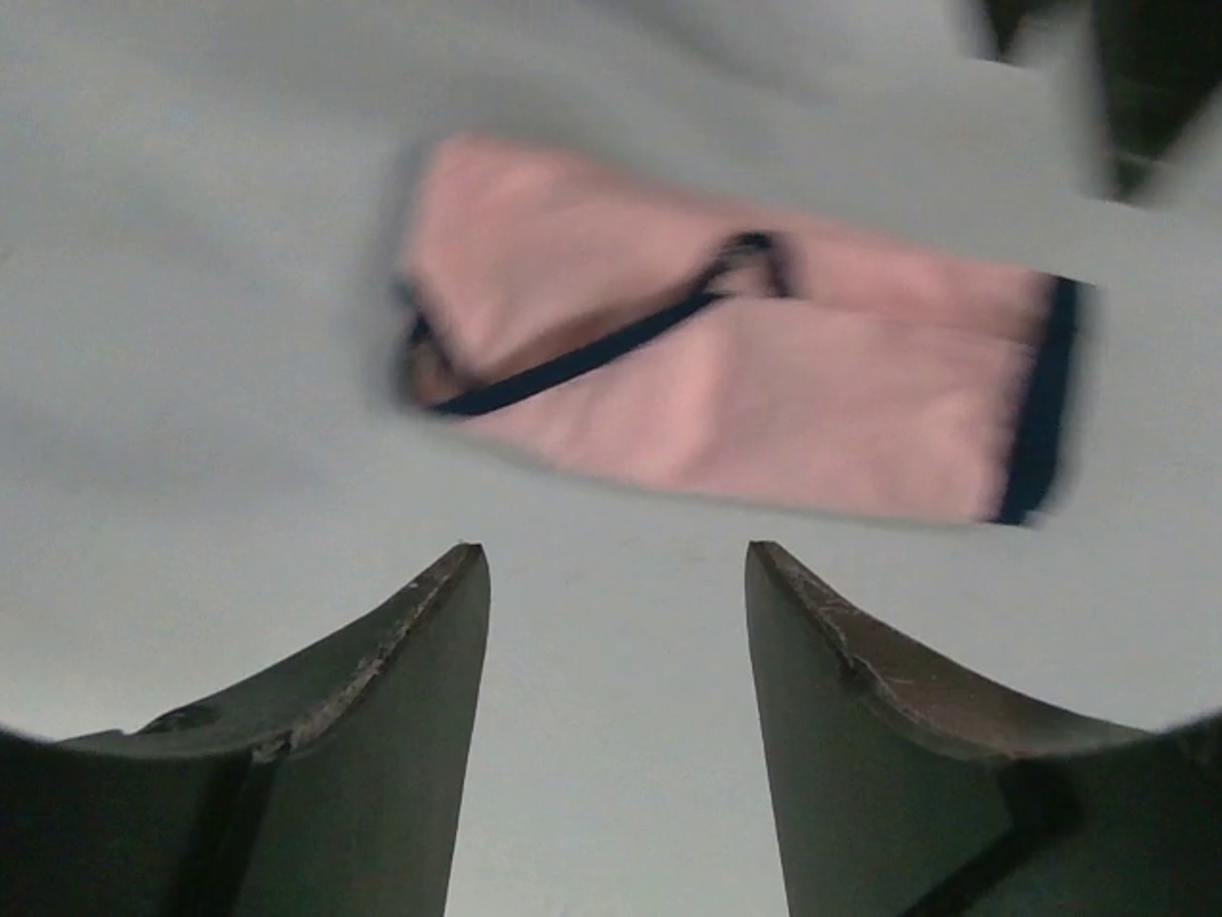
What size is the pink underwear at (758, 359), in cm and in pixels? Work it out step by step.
Physical span ≈ 22.9 cm
Endpoints: (404, 271), (1061, 436)
Apparent span = √((1061 − 404)² + (436 − 271)²) = 677 px
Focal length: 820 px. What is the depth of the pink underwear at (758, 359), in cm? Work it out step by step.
Distance = focal length × physical span ÷ apparent span = 820 × 22.9 ÷ 677 = 27.7 cm
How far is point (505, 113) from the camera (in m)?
0.289
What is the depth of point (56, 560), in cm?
28.5
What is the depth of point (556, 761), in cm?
27.1
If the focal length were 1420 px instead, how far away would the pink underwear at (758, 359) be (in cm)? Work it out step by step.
Distance = focal length × physical span ÷ apparent span = 1420 × 22.9 ÷ 677 = 48.0 cm
